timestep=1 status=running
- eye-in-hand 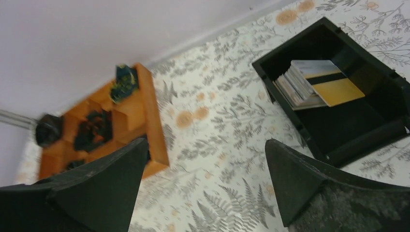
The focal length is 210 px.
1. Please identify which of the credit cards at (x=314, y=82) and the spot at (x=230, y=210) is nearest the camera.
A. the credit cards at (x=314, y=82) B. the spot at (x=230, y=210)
A. the credit cards at (x=314, y=82)
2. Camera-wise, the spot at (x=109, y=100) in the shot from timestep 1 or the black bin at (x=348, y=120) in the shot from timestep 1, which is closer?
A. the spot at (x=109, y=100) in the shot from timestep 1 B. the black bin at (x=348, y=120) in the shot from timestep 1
B. the black bin at (x=348, y=120) in the shot from timestep 1
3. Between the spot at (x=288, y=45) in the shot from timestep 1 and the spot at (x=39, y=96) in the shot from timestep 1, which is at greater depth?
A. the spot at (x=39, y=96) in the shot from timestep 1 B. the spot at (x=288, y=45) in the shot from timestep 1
A. the spot at (x=39, y=96) in the shot from timestep 1
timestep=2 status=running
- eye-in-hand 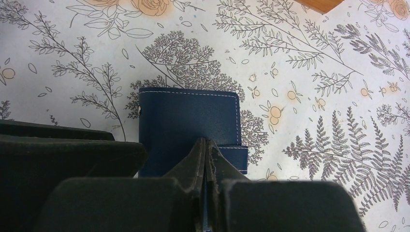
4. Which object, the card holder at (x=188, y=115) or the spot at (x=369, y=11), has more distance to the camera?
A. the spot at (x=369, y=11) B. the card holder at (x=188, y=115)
A. the spot at (x=369, y=11)
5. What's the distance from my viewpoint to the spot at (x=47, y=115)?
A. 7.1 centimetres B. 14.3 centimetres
B. 14.3 centimetres
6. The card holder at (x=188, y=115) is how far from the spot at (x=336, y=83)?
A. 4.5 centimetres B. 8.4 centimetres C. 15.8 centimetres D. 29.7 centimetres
C. 15.8 centimetres
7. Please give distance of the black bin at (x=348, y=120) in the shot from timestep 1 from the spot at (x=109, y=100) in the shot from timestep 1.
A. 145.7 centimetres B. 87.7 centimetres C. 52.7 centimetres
C. 52.7 centimetres
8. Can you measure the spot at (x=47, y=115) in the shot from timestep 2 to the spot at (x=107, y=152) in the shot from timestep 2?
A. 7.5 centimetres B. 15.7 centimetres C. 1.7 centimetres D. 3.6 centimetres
A. 7.5 centimetres
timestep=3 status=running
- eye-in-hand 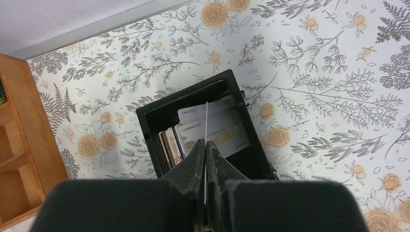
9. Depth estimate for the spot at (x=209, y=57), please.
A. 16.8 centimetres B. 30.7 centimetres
B. 30.7 centimetres
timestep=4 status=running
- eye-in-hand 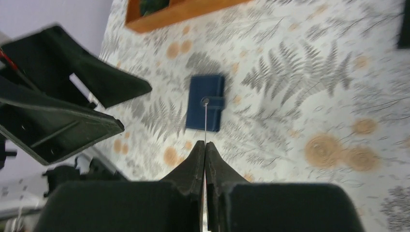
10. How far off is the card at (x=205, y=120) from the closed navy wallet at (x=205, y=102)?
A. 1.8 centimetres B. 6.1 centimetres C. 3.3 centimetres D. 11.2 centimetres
C. 3.3 centimetres
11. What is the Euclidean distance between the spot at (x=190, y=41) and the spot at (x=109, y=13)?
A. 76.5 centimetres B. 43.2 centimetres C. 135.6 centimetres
B. 43.2 centimetres
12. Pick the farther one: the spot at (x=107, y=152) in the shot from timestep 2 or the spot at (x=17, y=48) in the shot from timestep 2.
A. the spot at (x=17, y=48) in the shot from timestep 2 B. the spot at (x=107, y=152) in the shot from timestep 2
A. the spot at (x=17, y=48) in the shot from timestep 2
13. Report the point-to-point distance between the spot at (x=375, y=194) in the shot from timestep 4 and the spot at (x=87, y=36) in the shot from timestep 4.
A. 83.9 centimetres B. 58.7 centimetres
A. 83.9 centimetres
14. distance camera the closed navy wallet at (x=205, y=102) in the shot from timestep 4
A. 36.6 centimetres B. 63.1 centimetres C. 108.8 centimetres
A. 36.6 centimetres
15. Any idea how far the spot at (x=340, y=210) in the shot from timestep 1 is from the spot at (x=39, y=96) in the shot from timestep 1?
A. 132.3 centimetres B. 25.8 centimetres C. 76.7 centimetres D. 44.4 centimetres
C. 76.7 centimetres
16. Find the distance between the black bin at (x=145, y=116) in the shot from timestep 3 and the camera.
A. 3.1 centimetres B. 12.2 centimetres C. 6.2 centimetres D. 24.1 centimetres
D. 24.1 centimetres
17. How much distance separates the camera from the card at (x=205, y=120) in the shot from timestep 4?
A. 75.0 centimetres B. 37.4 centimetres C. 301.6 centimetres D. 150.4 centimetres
B. 37.4 centimetres
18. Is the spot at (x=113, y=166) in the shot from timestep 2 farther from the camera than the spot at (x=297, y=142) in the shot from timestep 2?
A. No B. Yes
A. No
